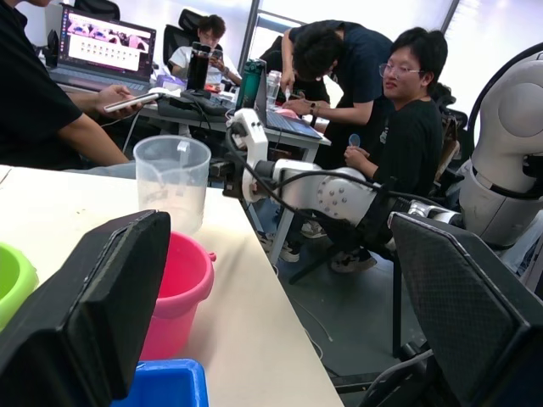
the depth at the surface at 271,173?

390 mm

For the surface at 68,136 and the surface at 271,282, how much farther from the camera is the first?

456 mm

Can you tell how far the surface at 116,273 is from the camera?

61 mm

